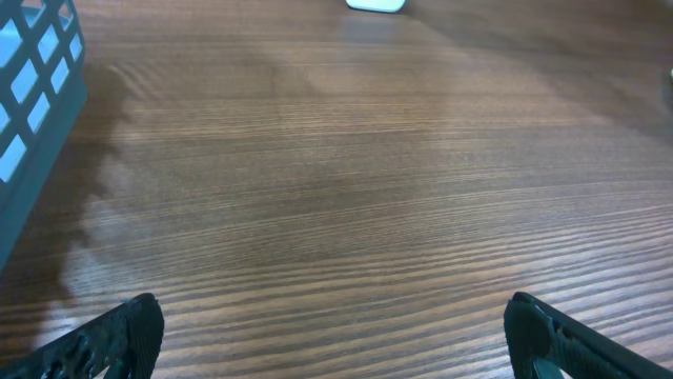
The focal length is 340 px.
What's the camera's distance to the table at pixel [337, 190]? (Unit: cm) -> The depth is 27.7 centimetres.
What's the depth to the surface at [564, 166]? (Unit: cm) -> Maybe 35.3 centimetres.
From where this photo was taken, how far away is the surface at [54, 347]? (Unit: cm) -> Roughly 6.4 centimetres.
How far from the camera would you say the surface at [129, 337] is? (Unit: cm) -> Depth: 8.0 centimetres.
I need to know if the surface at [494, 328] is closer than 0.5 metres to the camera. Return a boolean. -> true
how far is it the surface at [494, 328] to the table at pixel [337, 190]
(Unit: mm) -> It comes to 151 millimetres.
